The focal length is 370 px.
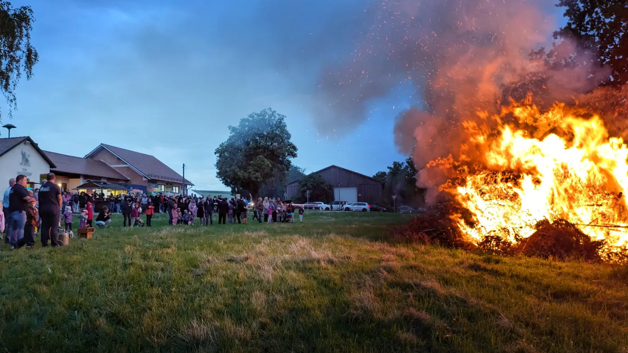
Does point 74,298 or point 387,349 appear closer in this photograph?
point 387,349

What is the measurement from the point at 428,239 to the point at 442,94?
16.9 feet

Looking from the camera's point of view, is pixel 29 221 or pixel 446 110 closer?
pixel 29 221

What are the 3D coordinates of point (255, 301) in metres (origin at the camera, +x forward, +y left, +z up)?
(5.09, 0.80, -1.72)

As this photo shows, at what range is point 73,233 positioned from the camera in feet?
43.6

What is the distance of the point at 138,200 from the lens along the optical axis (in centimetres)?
2177

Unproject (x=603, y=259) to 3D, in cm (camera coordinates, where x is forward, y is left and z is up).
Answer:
(814, -640, -183)

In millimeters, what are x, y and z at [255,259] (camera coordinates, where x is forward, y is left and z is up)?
(8091, 1278, -1796)

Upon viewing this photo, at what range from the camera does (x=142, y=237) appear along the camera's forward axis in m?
12.7

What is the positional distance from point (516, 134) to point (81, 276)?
10365 mm

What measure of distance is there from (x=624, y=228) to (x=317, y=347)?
28.5 feet

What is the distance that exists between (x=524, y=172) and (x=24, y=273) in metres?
11.3

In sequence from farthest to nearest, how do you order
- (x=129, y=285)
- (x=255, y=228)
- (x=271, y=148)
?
1. (x=271, y=148)
2. (x=255, y=228)
3. (x=129, y=285)

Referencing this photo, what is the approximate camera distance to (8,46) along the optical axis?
14.4 m

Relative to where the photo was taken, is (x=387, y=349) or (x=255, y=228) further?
(x=255, y=228)

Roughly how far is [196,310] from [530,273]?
575 cm

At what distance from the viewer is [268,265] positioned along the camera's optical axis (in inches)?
287

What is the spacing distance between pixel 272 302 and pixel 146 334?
1638 mm

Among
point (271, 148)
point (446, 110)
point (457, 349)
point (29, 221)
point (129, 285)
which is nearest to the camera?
point (457, 349)

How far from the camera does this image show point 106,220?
59.3 ft

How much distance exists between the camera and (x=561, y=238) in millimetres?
8648

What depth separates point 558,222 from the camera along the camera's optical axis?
900cm

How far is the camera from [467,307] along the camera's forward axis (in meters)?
4.84
